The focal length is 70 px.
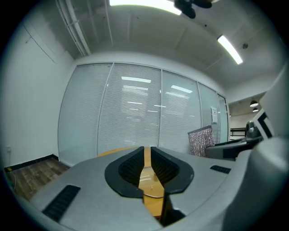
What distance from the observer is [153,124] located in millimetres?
1117

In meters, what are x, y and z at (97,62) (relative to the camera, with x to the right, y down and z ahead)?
(-1.032, -1.146, 1.069)

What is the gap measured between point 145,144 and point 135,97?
808 millimetres

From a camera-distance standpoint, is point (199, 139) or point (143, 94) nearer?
point (199, 139)

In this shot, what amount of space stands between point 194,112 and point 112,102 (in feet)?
5.390

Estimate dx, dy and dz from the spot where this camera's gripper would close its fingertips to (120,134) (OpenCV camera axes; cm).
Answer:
(-40.3, 25.5, 90.2)

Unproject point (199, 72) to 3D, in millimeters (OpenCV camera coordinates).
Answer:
(1627, -1270, 1512)

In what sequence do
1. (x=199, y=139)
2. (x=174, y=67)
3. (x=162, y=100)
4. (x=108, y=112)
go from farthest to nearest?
1. (x=174, y=67)
2. (x=162, y=100)
3. (x=108, y=112)
4. (x=199, y=139)

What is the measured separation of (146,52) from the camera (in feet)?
4.253

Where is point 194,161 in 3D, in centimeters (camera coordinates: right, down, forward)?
(5.3, 5.0, 5.4)

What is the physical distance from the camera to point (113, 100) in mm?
1063

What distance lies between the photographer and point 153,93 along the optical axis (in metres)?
1.194

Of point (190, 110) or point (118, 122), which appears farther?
point (190, 110)

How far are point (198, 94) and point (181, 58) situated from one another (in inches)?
45.86

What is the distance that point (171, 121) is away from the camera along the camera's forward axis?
1.173 m

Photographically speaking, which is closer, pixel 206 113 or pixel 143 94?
pixel 143 94

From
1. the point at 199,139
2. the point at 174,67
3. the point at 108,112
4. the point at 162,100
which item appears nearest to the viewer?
the point at 199,139

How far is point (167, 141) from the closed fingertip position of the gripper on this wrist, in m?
1.139

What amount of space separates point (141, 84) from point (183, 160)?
1.284 metres

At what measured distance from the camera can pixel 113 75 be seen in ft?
3.665

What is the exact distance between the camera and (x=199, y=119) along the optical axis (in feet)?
4.194

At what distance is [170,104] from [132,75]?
904mm

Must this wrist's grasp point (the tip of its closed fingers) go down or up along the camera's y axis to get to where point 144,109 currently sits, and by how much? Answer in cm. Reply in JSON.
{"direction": "up", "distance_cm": 14.2}

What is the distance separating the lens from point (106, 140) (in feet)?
3.163

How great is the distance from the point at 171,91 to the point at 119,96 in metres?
0.976

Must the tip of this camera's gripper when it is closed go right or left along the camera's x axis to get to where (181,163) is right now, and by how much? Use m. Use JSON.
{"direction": "right", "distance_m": 0.028}

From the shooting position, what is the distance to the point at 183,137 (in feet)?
3.822
